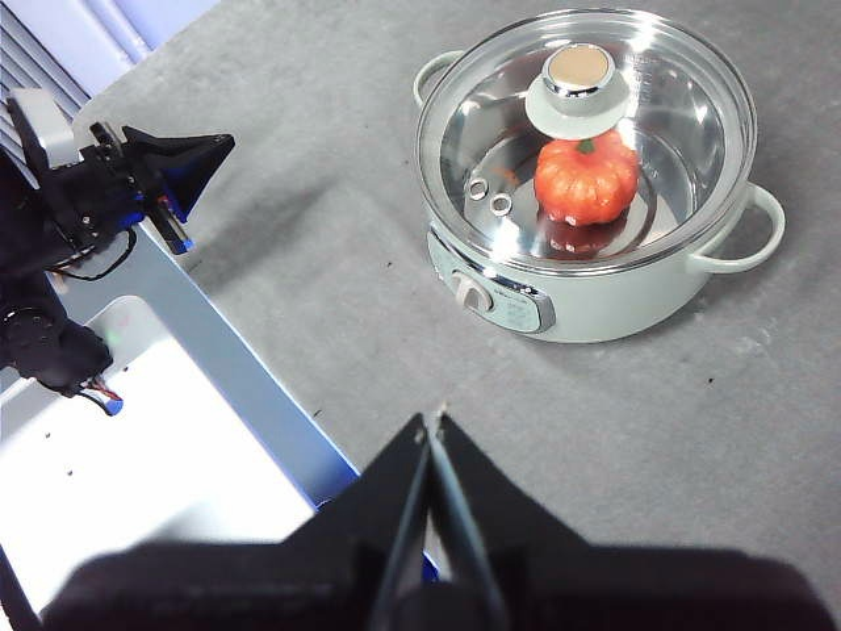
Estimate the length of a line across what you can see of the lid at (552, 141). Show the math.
Actual size ~ 23.8 cm
Edges: (418, 141), (754, 141)
Size in pixels = 754 - 418 = 336 px
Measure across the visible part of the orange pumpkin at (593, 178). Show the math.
Actual size ~ 7.8 cm
Edges: (536, 189), (636, 171)
Size in pixels = sqrt((636 - 536)**2 + (189 - 171)**2) = 102 px
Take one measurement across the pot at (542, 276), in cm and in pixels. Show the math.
Actual size ~ 23.2 cm
Edges: (429, 218), (756, 128)
Size in pixels = sqrt((756 - 429)**2 + (218 - 128)**2) = 339 px
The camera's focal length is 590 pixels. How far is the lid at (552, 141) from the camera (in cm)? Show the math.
Distance from the camera = focal length * actual size / size in pixels = 590 * 23.8 / 336 = 41.8 cm
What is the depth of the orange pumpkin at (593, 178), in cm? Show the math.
Distance from the camera = focal length * actual size / size in pixels = 590 * 7.8 / 102 = 45.1 cm
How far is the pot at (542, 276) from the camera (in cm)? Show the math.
Distance from the camera = focal length * actual size / size in pixels = 590 * 23.2 / 339 = 40.4 cm
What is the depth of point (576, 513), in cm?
45.1
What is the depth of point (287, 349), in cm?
55.6
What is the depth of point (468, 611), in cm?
6.5
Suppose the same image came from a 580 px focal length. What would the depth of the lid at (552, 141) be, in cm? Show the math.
Distance from the camera = focal length * actual size / size in pixels = 580 * 23.8 / 336 = 41.1 cm
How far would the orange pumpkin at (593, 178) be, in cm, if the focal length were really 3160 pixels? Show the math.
Distance from the camera = focal length * actual size / size in pixels = 3160 * 7.8 / 102 = 241.6 cm
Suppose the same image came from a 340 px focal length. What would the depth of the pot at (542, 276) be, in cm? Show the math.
Distance from the camera = focal length * actual size / size in pixels = 340 * 23.2 / 339 = 23.3 cm
